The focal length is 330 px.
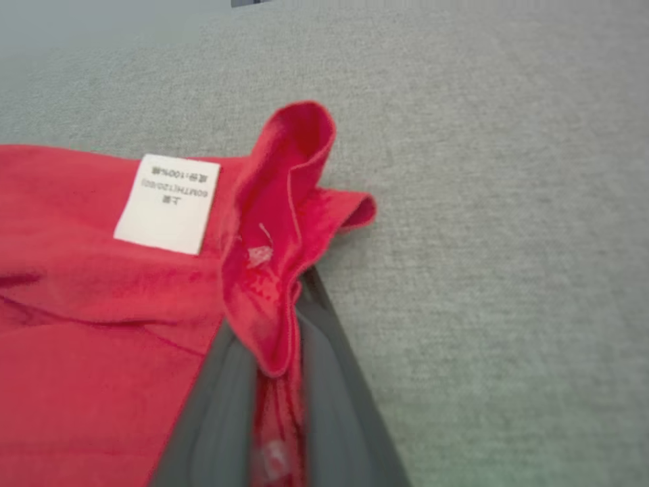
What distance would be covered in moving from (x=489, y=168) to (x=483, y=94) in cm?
4.4

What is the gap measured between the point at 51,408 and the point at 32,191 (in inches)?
3.16

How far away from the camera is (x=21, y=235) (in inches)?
3.82

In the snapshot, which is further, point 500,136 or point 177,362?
point 500,136

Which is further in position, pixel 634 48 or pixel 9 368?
pixel 634 48

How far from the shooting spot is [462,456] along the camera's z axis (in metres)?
0.08

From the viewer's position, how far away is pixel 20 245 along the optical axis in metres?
0.09

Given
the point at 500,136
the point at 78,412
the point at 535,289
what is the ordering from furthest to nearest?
the point at 500,136
the point at 535,289
the point at 78,412

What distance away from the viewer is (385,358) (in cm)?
8.8

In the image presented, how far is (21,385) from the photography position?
0.08 metres

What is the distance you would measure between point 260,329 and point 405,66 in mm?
143

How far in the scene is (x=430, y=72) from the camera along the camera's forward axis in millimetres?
154

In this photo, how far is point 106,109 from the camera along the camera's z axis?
161 mm

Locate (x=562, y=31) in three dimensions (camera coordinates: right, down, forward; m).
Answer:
(0.117, -0.104, 0.169)

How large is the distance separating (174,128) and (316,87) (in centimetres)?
6.9

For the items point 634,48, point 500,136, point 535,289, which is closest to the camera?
point 535,289

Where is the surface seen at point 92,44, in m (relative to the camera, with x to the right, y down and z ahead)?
(-0.184, -0.160, 0.234)

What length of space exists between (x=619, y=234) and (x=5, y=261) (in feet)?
0.62

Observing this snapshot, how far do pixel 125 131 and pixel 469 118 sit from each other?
6.00 inches

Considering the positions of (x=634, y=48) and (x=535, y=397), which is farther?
(x=634, y=48)

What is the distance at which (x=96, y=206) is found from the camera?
0.10 m

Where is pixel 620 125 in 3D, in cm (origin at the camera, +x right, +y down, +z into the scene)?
(10.8, -4.3, 12.9)

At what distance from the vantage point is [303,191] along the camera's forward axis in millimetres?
95
